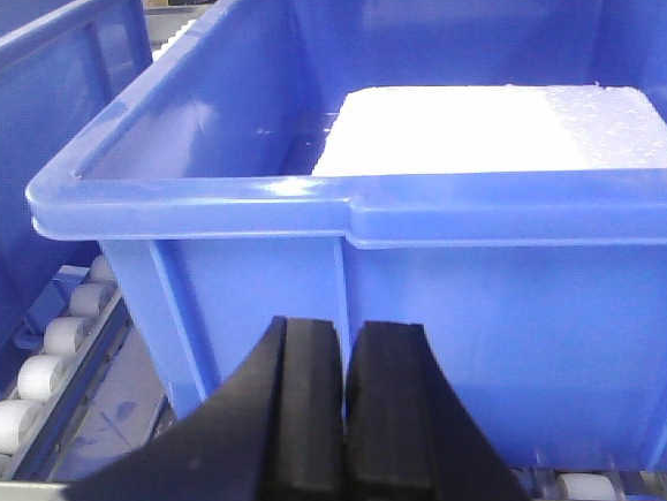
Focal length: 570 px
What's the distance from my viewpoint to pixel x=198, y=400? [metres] 0.279 metres
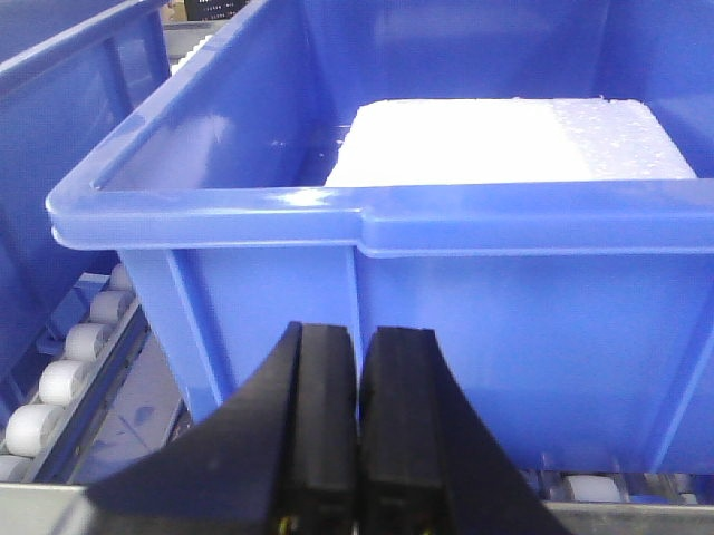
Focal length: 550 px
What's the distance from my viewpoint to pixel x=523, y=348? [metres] 0.228 metres
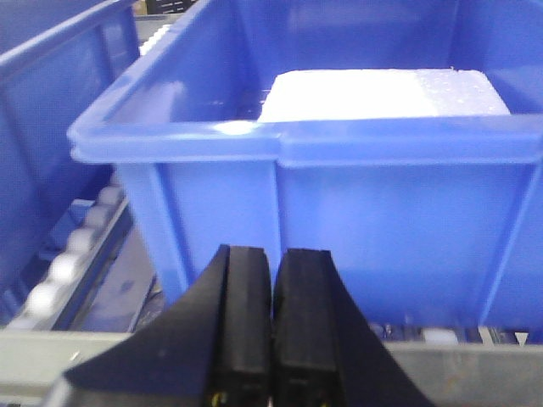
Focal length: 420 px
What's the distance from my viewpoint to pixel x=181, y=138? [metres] 0.208 metres
